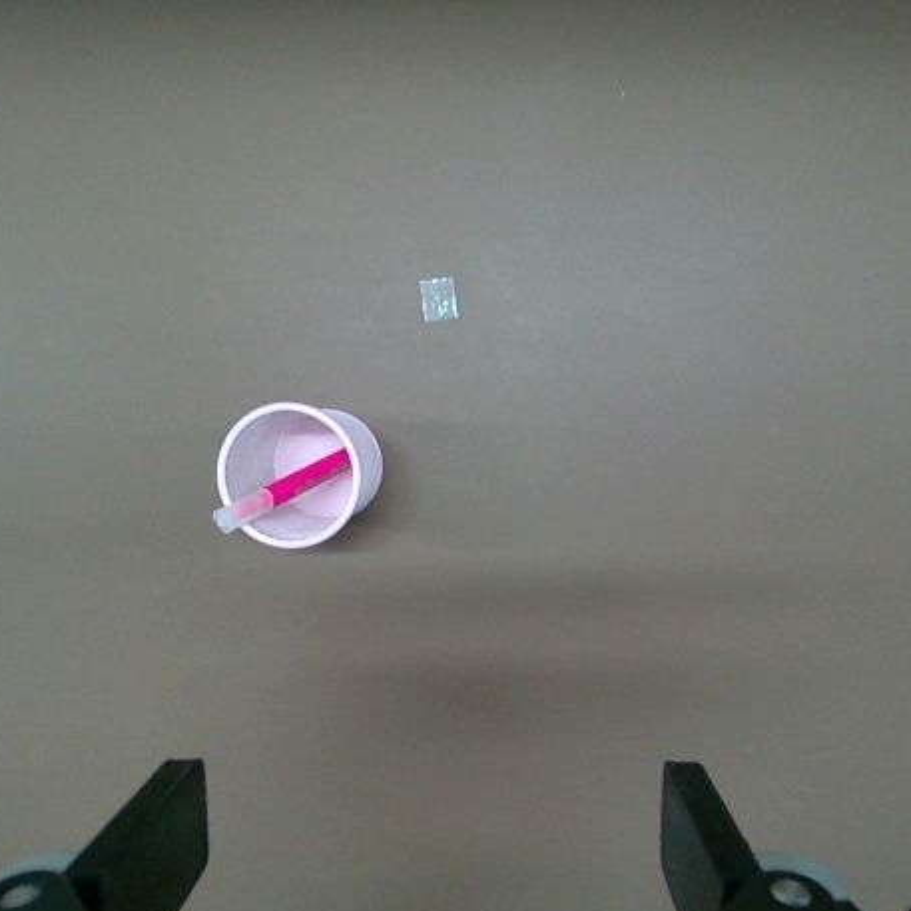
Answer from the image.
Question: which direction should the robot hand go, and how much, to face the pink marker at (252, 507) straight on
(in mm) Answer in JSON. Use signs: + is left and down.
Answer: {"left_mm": 136, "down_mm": -22}

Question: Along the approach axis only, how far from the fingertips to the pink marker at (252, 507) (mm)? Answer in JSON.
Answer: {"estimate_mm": 320}

